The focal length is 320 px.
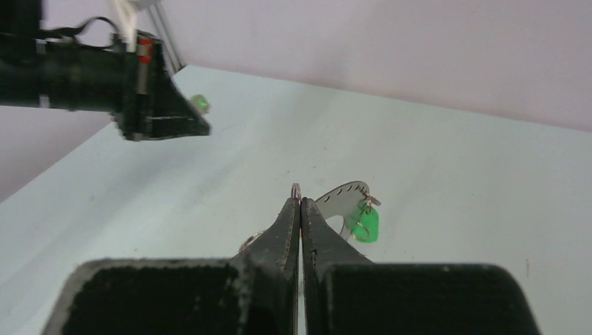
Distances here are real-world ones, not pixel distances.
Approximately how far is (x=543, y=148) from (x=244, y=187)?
514mm

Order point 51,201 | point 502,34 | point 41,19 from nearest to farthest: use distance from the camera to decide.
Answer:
point 41,19 < point 502,34 < point 51,201

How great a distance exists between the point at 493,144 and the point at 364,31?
318 mm

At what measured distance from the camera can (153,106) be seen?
314 mm

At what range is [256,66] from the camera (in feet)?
2.672

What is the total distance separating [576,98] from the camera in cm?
51.7

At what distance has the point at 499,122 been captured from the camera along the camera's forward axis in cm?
58.0

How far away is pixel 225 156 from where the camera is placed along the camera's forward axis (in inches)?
24.20

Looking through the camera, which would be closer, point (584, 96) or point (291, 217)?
point (291, 217)

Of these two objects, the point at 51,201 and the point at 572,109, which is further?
the point at 51,201

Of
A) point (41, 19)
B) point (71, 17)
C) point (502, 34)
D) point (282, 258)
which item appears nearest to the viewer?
point (282, 258)

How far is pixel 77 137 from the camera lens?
0.766 m

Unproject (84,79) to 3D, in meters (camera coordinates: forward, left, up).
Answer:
(0.268, 0.178, 0.074)

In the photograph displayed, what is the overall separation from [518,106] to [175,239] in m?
0.644

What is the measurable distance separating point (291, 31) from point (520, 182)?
527mm

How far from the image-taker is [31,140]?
687mm

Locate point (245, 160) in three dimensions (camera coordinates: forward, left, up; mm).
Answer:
(601, 95, 13)

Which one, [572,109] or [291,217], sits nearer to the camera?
[291,217]

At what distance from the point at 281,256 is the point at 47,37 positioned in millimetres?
294

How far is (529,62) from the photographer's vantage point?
1.691 feet

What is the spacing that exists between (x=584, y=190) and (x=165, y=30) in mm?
977

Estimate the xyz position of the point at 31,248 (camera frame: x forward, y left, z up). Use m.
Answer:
(0.517, 0.429, -0.132)

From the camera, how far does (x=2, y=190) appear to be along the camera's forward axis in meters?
0.664
